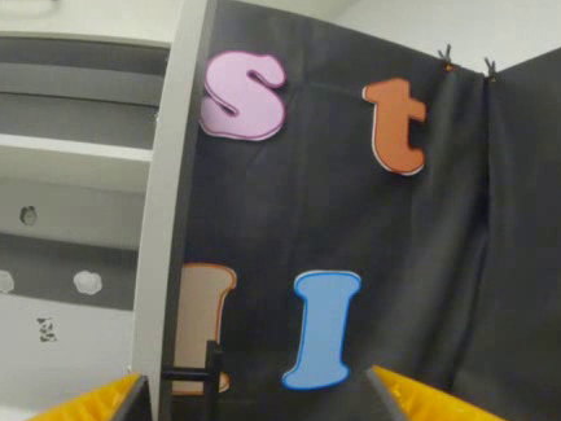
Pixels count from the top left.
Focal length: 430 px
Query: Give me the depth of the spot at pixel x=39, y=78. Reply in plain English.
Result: The spot at pixel x=39, y=78 sits about 57.9 cm away.
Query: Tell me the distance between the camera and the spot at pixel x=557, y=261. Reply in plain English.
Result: 78.7 cm or so.
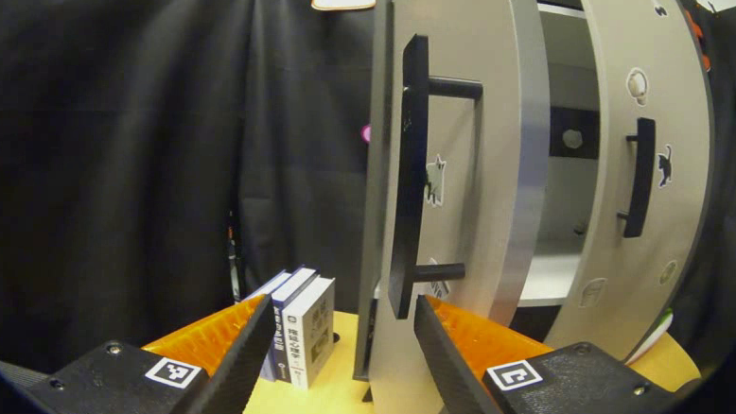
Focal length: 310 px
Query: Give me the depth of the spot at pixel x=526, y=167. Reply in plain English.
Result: The spot at pixel x=526, y=167 sits about 9.8 cm away.
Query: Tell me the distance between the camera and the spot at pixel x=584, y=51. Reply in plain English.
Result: 36.8 cm or so.
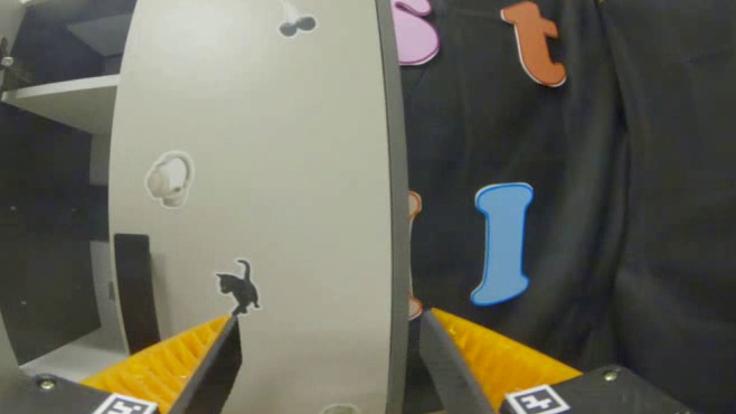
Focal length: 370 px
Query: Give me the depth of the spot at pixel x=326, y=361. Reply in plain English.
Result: The spot at pixel x=326, y=361 sits about 32.2 cm away.
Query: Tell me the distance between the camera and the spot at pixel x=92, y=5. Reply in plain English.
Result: 31.4 cm or so.
